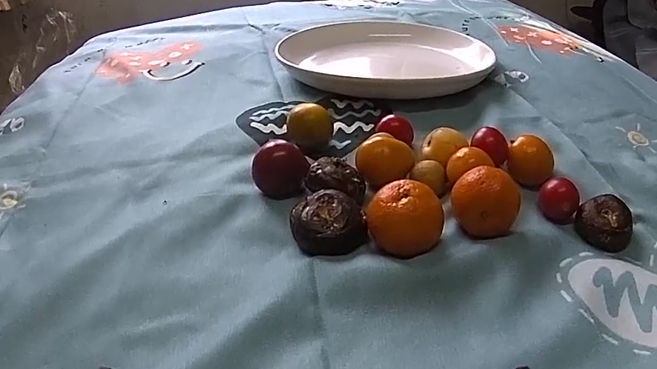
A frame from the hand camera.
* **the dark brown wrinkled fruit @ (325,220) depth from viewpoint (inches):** 11
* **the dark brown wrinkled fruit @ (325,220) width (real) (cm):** 4
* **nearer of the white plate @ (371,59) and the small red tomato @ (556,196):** small red tomato
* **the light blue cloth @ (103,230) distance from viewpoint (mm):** 299
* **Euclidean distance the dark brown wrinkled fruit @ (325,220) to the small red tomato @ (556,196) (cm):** 16
